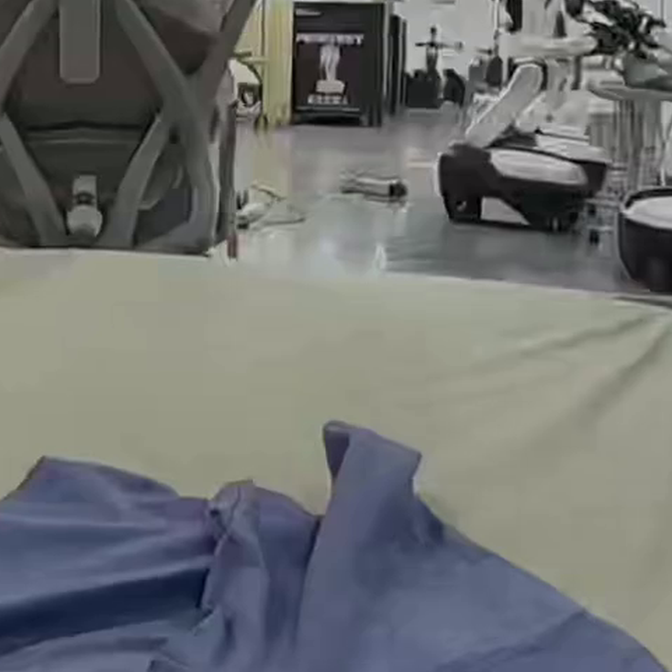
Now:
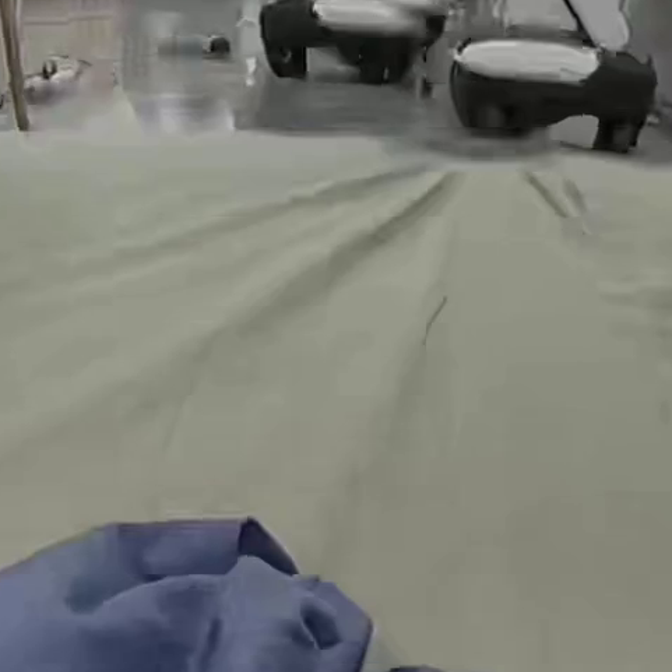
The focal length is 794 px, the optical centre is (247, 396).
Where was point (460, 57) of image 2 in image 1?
[628, 212]
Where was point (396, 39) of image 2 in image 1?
[567, 192]
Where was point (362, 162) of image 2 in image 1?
[598, 312]
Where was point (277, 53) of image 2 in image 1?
[454, 200]
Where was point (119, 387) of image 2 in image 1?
[509, 454]
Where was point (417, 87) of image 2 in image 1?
[583, 237]
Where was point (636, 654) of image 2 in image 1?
out of view
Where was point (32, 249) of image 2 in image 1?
[397, 360]
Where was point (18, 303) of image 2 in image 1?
[409, 397]
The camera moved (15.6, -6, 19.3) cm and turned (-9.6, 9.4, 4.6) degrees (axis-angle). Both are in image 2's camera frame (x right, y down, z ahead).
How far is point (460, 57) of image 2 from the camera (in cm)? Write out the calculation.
Same point in image 1: (628, 212)
Lens distortion: too large to triangulate
Depth: about 251.5 cm
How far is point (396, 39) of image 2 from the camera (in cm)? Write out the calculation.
Same point in image 1: (567, 192)
Lens distortion: too large to triangulate
Depth: about 316.8 cm
